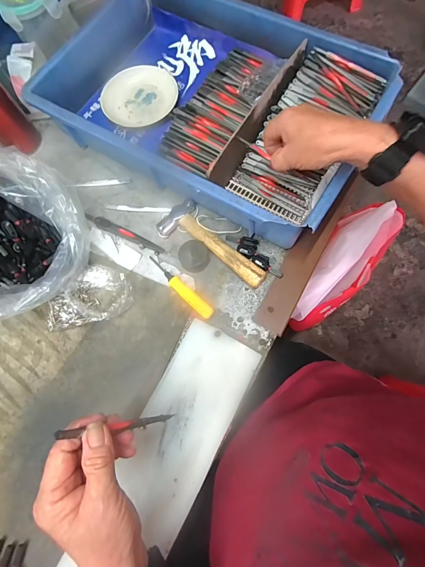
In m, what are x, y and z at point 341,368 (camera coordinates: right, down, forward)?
(0.183, 0.120, 0.441)

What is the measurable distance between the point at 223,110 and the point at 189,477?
1.572 ft

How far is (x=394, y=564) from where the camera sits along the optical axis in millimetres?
155

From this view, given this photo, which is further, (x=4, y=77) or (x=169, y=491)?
(x=4, y=77)

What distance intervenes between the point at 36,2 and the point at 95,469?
23.55 inches

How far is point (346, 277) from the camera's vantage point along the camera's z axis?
88.0cm

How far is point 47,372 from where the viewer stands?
0.39 meters

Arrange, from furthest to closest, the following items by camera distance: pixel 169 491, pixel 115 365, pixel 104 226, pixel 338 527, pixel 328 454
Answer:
pixel 104 226 → pixel 115 365 → pixel 169 491 → pixel 328 454 → pixel 338 527

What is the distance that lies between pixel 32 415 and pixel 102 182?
32.0cm

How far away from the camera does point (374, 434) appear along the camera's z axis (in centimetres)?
22.3

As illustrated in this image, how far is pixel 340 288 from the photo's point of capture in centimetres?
88.7

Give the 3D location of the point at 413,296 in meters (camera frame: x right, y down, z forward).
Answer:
(0.685, 0.043, 1.066)

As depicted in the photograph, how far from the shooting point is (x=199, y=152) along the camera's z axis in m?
0.44

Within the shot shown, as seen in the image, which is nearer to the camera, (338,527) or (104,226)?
(338,527)

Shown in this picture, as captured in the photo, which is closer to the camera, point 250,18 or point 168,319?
point 168,319

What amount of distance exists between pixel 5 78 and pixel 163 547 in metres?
0.62

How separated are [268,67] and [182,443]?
0.53 meters

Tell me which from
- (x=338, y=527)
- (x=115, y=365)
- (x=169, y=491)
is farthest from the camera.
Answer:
(x=115, y=365)

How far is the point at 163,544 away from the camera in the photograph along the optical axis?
1.028 feet

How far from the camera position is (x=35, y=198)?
1.262 feet

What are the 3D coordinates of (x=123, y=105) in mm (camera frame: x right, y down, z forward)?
(-140, -282, 496)

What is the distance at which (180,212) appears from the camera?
0.42 m

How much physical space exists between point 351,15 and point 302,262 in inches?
66.61
